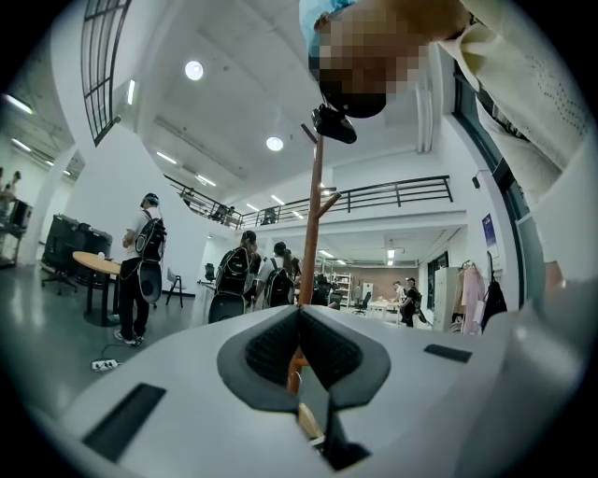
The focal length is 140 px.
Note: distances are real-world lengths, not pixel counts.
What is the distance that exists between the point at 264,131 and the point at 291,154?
54.75 inches

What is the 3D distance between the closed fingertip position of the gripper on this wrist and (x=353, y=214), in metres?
3.776

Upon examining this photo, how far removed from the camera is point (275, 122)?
4154 millimetres

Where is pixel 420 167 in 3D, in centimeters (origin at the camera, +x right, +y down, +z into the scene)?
(359.0, -205.0, 314.8)

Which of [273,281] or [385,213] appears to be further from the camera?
[385,213]

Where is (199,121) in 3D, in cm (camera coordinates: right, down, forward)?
(-383.8, -452.0, 393.8)

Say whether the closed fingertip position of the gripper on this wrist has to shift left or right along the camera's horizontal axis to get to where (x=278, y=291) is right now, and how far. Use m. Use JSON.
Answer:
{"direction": "left", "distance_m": 0.231}

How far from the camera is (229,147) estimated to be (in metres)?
5.239

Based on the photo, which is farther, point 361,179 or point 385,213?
point 361,179

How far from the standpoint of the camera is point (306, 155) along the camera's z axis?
17.333 ft

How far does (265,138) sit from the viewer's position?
4779mm

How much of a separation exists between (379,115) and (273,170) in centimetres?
483.3

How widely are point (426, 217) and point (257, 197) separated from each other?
8.087 metres

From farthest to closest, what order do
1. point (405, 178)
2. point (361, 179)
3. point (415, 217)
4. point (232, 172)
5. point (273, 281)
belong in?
point (232, 172) > point (361, 179) > point (405, 178) > point (415, 217) > point (273, 281)

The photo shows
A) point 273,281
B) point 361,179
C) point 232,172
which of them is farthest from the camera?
point 232,172

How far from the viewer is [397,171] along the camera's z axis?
3539 mm

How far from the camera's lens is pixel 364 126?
3545mm

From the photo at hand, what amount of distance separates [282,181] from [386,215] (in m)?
5.217

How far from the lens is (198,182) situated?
7.305 meters

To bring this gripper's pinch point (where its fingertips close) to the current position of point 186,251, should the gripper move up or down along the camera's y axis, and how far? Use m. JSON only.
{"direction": "down", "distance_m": 0.357}

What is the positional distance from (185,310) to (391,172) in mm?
6587

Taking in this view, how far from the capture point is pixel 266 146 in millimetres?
5097

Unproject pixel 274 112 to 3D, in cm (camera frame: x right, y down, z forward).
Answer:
(-78.2, -416.1, 378.5)

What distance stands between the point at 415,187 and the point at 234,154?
6.997 meters

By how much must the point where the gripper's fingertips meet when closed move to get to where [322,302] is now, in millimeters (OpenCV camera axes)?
(568, 1446, 2957)

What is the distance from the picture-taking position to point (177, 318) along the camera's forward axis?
1.933 m

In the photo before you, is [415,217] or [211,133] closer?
[415,217]
